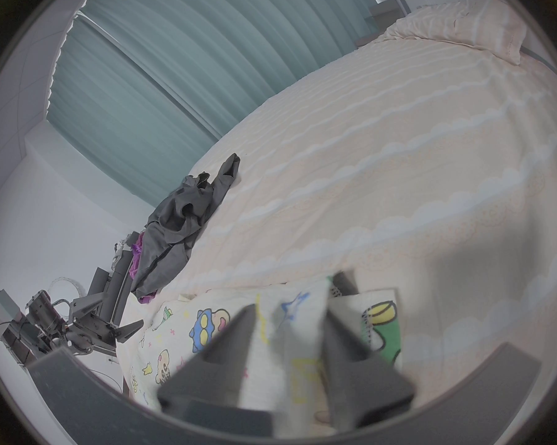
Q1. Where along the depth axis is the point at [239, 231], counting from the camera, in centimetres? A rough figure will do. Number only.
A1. 21

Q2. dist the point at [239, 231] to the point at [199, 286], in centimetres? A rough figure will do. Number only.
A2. 10

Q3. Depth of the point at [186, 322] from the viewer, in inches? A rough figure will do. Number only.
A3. 6

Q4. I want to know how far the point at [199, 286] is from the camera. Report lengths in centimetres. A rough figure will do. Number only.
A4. 20

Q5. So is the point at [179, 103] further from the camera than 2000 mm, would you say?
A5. no

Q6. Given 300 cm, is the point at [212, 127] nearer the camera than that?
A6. yes

